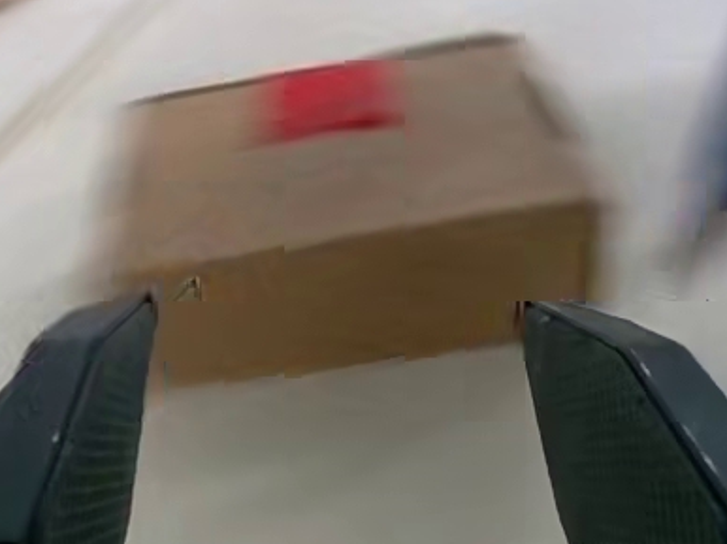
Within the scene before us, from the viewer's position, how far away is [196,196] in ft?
0.512

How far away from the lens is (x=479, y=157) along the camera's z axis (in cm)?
15.3

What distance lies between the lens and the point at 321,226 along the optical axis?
142 millimetres

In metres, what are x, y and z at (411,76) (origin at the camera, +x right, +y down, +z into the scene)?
(0.011, -0.048, 0.182)

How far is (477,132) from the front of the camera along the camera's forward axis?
0.159m

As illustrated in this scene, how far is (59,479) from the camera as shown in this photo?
0.196ft

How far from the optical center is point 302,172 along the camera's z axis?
15.7 cm

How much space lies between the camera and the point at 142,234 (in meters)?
0.148

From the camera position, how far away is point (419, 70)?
0.605 ft

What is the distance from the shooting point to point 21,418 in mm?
64

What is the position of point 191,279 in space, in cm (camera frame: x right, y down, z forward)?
(-3.3, 0.1, 14.1)

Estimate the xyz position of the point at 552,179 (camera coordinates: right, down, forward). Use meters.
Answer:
(0.035, -0.017, 0.145)
